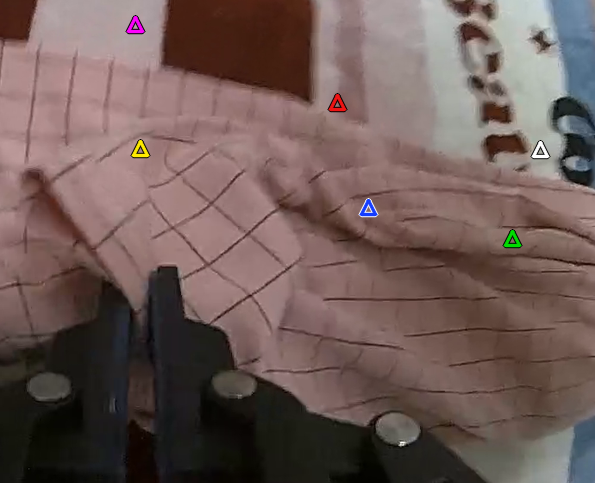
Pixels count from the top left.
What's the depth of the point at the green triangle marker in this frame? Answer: 0.263 m
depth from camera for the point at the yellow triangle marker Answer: 0.175 m
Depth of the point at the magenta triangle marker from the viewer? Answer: 0.211 m
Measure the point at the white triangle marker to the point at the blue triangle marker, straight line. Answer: 0.164 m
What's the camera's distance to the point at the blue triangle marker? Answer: 0.228 m
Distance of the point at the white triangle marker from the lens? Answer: 0.319 m
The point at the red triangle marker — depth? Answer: 0.251 m
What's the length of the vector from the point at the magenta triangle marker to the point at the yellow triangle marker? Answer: 0.075 m
